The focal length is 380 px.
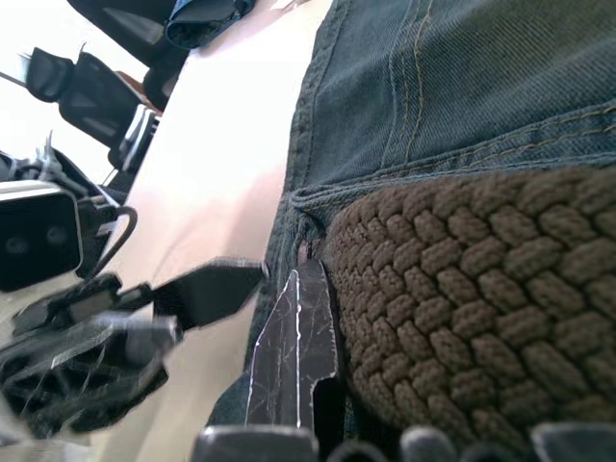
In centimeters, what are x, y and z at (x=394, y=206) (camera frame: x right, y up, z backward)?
(1.6, 0.5, -7.0)

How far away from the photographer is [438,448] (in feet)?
0.170

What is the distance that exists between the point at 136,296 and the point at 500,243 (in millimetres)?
159

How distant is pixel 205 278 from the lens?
6.89 inches

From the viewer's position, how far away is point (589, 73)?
9.9cm

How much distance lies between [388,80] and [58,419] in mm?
176

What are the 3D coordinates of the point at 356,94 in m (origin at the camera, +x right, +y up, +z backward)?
(0.023, 0.064, -0.176)

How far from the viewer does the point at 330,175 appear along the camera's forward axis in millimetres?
169

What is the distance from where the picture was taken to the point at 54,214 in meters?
0.172

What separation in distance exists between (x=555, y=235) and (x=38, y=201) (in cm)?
19.1

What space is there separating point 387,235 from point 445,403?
0.029 meters

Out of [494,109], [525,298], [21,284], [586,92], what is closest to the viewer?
[525,298]

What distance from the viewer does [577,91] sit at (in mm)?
101

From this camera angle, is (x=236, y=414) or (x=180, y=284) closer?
(x=236, y=414)

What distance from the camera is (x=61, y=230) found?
0.580ft

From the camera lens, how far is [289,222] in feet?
0.549

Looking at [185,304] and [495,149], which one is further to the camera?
[185,304]

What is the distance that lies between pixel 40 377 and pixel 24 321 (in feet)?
0.179

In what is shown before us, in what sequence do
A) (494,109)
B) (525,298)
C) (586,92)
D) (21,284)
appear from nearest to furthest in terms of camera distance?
(525,298) → (586,92) → (494,109) → (21,284)

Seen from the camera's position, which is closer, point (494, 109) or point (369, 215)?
point (369, 215)

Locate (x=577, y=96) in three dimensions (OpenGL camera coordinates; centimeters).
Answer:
(7.3, 3.7, -10.1)

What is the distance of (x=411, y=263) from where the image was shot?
63mm

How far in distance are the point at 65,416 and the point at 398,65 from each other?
179mm
